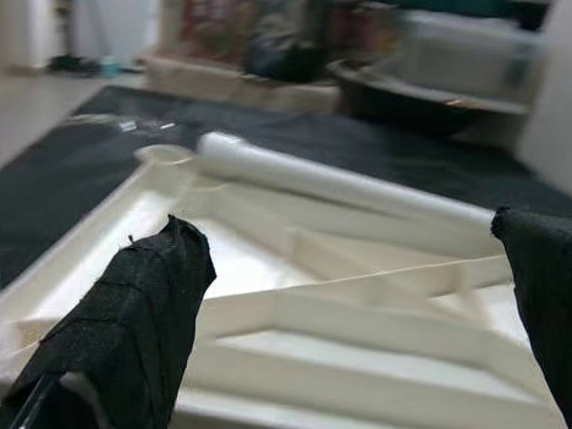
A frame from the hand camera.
Order the surface at 242,226 and the surface at 221,22 by distance to the camera: which is closest? -> the surface at 242,226
Give me the depth of the surface at 287,362. -> Its depth is about 26.1 cm.
How far into the scene is the surface at 139,130, counting from the camera? -> 67.3 cm or so.
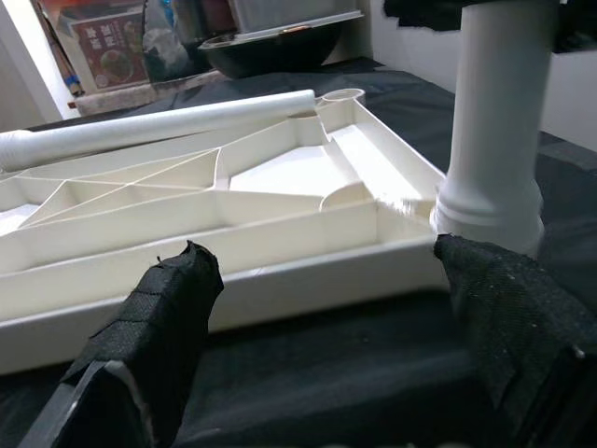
Order the surface at 524,159 and the surface at 64,284 by distance to the camera: which is closest? -> the surface at 524,159
Give me the depth of the surface at 163,359. -> Its depth is about 7.0 cm.
How far into the scene is the surface at 52,316, counting from the camera? -> 16.9 cm or so.
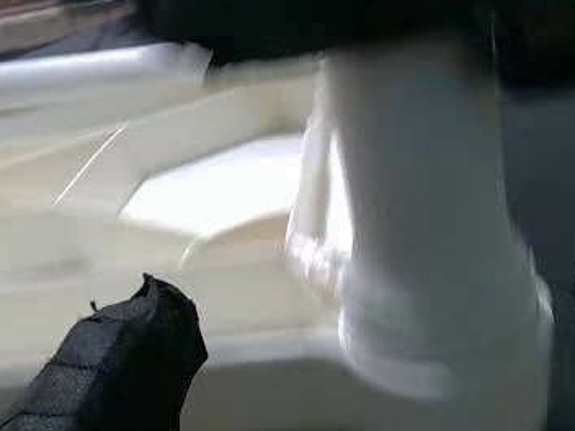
Order the surface at 489,381 and the surface at 53,22 by distance to the camera: which is closest? -> the surface at 489,381
Give me the depth of the surface at 180,185. -> Its depth is about 35.4 cm.
How far into the scene is the surface at 505,247, counting from the camera? -> 16.0 cm or so.
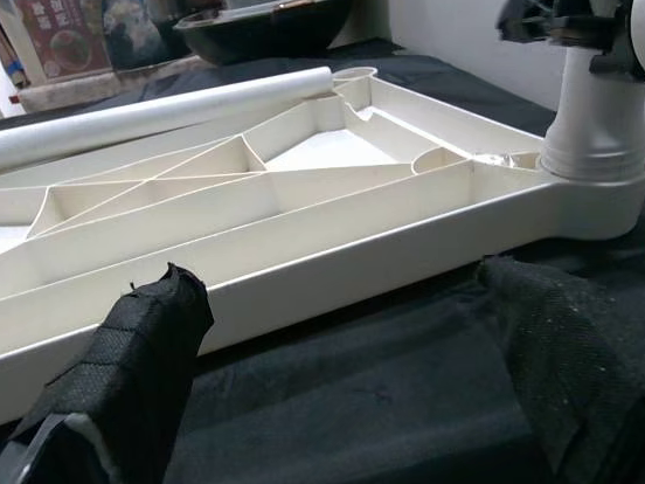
Order the surface at 23,18 and the surface at 403,171 by distance to the camera: which is closest? -> the surface at 403,171
Give me the depth of the surface at 110,450. -> Its depth is about 6.3 cm.
How far into the scene is the surface at 167,193, counting from the camera? -> 32.2 cm or so.
